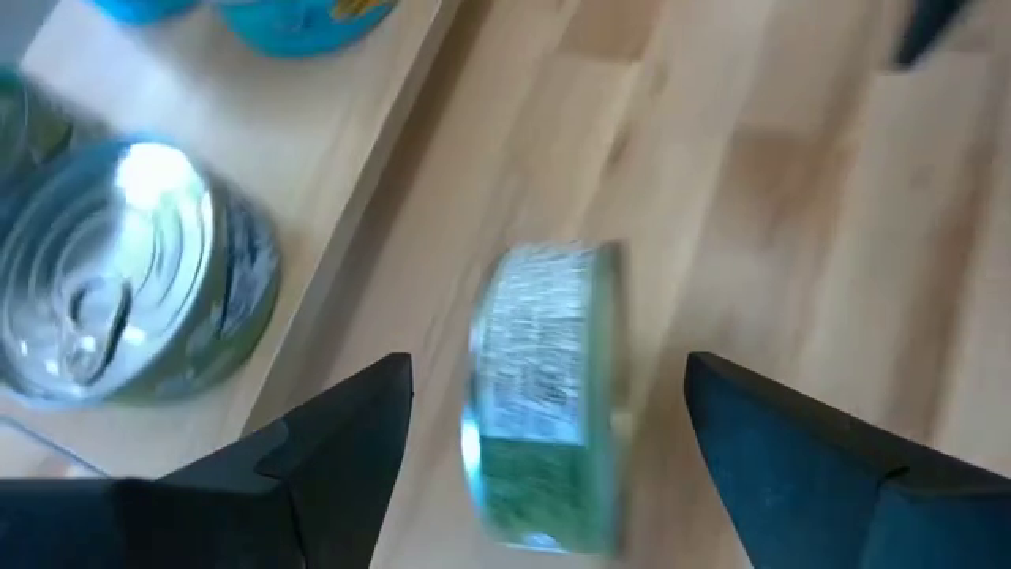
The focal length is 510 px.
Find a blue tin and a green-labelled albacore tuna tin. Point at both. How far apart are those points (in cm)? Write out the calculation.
Blue tin: pixel (293, 29), depth ≈ 18.4 cm
Green-labelled albacore tuna tin: pixel (138, 253), depth ≈ 15.0 cm
Gap across the image ≈ 8.9 cm
Depth gap = 18.4 - 15.0 = 3.4 cm
Straight-line distance = sqrt(gap across the image^2 + depth gap^2) = sqrt(8.9^2 + 3.4^2) = 9.5 cm
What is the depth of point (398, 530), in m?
0.19
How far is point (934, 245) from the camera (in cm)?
17.6
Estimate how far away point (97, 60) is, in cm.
22.3
